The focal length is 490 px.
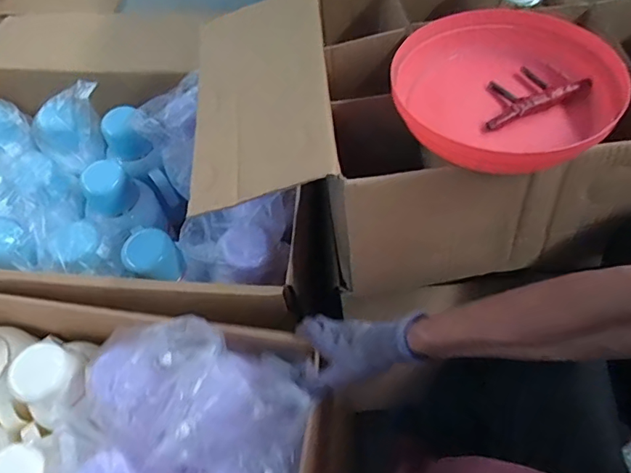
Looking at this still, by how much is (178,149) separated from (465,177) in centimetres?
51.9

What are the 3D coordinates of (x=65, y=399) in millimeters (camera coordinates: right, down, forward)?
(-313, 204, 613)

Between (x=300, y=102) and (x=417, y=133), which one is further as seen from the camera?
(x=300, y=102)

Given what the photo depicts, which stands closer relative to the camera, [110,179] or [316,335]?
[316,335]

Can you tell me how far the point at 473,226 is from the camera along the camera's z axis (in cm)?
56.3

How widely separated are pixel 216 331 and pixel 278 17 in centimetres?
42.2

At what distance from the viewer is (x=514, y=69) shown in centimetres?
57.3

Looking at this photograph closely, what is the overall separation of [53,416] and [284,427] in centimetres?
28.9

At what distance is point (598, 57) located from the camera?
19.96 inches

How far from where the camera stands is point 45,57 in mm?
1078

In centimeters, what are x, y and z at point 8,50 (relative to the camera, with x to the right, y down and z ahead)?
(-66.7, -40.4, 106.0)

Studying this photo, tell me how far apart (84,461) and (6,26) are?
944 mm

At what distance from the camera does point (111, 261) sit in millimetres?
762

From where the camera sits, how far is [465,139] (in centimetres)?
53.2

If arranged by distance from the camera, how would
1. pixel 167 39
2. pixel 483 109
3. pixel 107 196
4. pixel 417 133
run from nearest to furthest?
pixel 417 133, pixel 483 109, pixel 107 196, pixel 167 39

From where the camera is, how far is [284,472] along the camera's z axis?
0.535 m

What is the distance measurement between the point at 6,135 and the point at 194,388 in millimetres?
667

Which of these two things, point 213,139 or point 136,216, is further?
point 136,216

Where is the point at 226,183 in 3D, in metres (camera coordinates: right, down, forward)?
(-0.099, -0.059, 0.542)

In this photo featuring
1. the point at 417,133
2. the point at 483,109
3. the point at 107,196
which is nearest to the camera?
the point at 417,133

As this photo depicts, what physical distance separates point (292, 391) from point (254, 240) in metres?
0.243

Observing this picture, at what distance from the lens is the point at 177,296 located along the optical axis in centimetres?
66.1

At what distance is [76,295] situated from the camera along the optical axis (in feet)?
2.198
